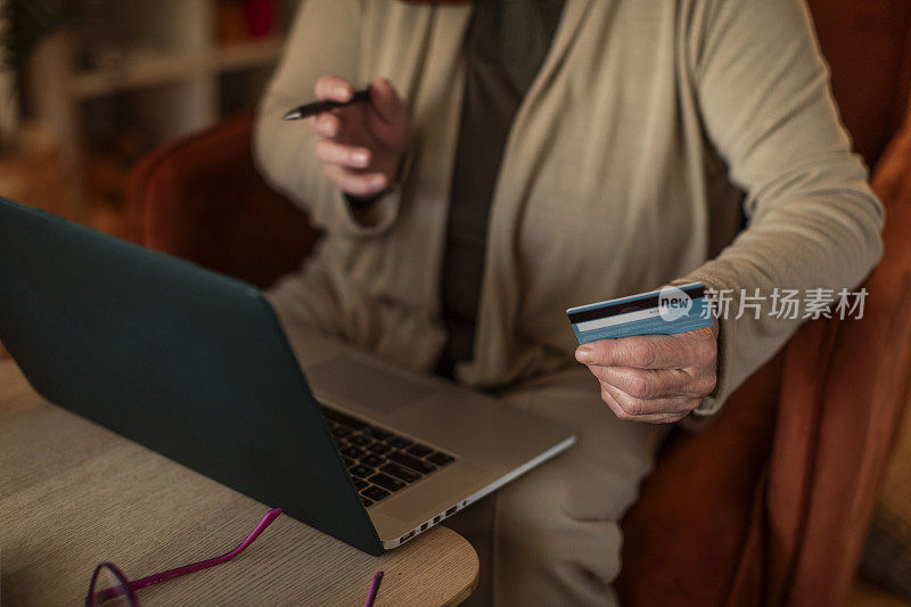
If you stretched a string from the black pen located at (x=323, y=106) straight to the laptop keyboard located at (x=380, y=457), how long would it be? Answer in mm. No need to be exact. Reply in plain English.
Around 267 mm.
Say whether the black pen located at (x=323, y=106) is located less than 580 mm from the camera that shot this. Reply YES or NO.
NO
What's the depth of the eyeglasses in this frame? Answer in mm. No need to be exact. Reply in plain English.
747 mm.
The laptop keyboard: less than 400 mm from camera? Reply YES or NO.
NO
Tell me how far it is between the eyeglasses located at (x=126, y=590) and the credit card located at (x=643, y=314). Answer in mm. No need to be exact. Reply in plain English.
That's roughly 326 mm.
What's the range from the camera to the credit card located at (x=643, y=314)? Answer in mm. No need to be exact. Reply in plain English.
Approximately 797 mm.
